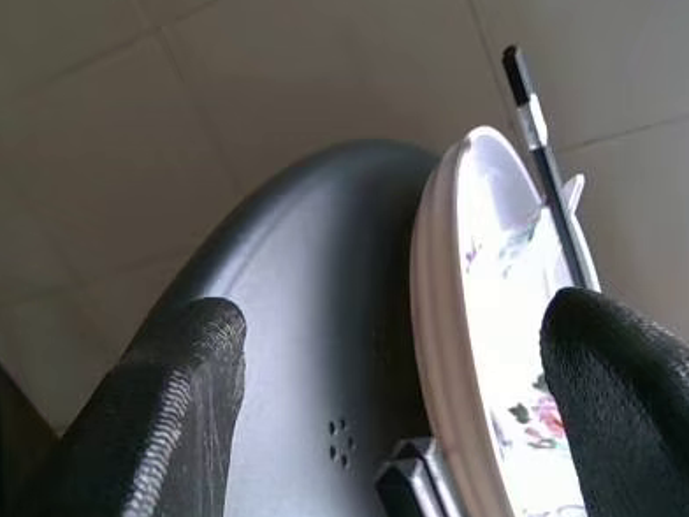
Prompt: Camera distance of the point at [319, 6] (inches)?
Response: 20.4 in

Prompt: Camera distance of the point at [304, 55] (inches)?
Response: 21.4 in

Prompt: Camera distance of the point at [299, 233] (inches)?
Response: 10.2 in

Prompt: Camera distance of the point at [389, 2] (inches)?
Response: 19.7 in

Prompt: Camera distance of the point at [440, 287] (inches)?
Response: 11.1 in

Prompt: Camera distance of the point at [424, 51] (inches)?
Response: 20.2 in

